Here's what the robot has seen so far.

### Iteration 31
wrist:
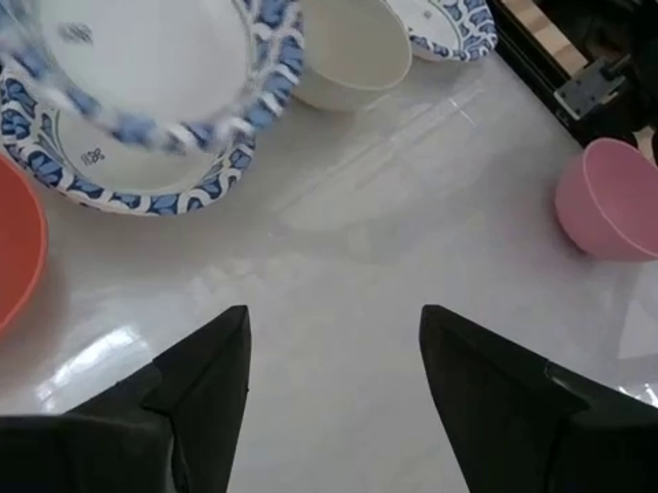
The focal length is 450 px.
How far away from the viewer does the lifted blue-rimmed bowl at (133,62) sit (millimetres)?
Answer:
240 millimeters.
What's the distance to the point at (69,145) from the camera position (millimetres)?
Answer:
Roughly 324 millimeters from the viewpoint.

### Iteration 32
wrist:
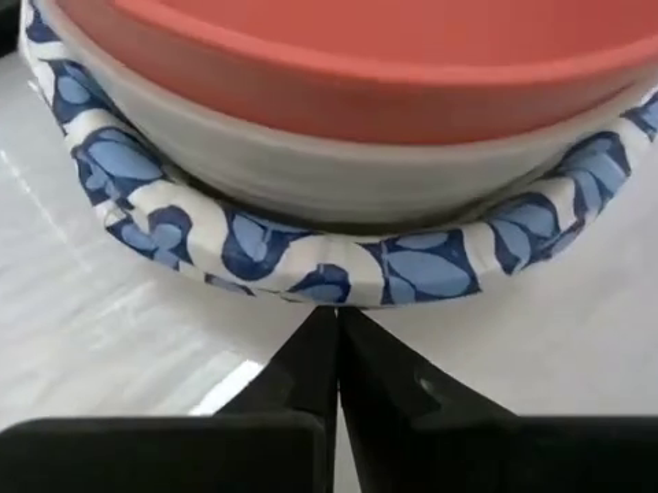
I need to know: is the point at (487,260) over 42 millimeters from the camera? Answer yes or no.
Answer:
Yes
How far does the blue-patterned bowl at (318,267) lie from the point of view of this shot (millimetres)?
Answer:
Estimated at 87 millimeters.
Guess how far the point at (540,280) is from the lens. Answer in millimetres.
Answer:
That's 160 millimeters.

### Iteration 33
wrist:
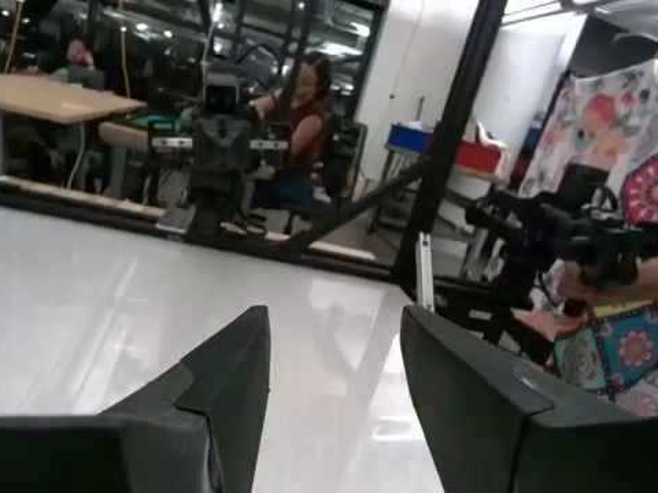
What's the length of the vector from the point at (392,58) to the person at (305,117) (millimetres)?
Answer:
About 3130 millimeters, straight-line.
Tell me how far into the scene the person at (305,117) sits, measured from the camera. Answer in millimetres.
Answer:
Roughly 2265 millimeters from the viewpoint.
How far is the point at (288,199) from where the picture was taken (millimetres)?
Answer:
About 2674 millimeters from the camera.
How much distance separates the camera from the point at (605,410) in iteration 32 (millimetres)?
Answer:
I'd estimate 142 millimeters.
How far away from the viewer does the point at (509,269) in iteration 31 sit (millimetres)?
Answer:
Somewhere near 492 millimeters.
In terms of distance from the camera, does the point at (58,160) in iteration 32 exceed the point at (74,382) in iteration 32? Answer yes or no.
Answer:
Yes
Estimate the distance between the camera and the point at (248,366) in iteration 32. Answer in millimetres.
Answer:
Approximately 135 millimeters.
